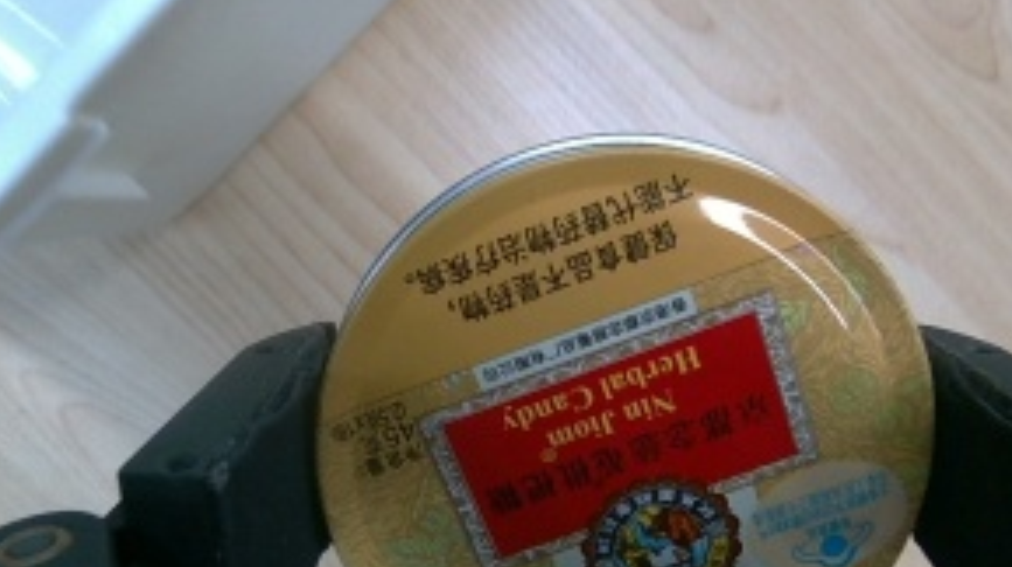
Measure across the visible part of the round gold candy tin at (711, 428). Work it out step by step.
Physical span: about 5.9 cm
Edge pixels: (323, 428), (929, 428)
Apparent span = 929 - 323 = 606 px
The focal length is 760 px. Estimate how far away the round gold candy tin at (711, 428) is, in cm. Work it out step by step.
Distance = focal length * physical span / apparent span = 760 * 5.9 / 606 = 7.4 cm
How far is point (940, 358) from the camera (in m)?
0.081
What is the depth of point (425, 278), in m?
0.068
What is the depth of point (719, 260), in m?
0.068
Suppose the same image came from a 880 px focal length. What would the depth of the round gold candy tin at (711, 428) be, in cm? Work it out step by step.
Distance = focal length * physical span / apparent span = 880 * 5.9 / 606 = 8.6 cm
